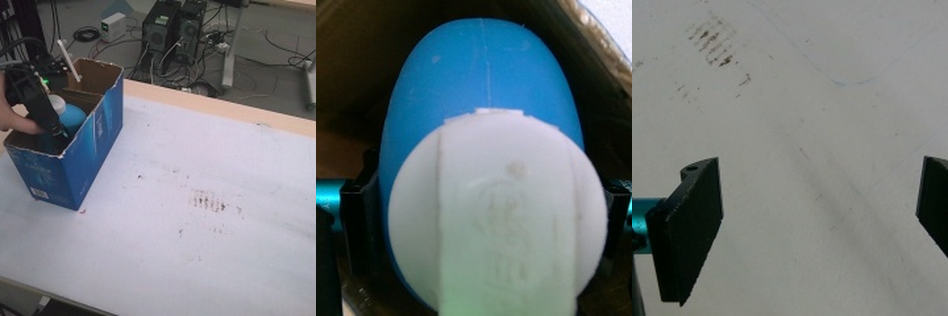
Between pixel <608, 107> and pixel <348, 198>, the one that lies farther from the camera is pixel <608, 107>.
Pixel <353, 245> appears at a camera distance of 76 millimeters.
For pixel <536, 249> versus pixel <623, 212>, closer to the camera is pixel <536, 249>.
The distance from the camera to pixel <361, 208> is 75 millimeters.
